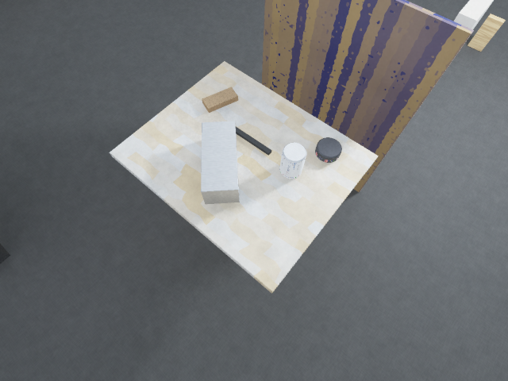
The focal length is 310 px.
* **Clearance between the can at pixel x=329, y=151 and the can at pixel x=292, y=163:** 7 centimetres
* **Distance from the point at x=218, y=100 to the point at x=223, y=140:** 24 centimetres
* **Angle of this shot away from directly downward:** 27°
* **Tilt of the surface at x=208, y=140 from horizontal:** 0°
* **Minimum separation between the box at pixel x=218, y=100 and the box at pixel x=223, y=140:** 12 centimetres
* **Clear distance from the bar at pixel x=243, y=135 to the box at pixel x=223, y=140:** 1 centimetre
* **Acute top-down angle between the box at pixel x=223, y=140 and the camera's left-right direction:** 86°
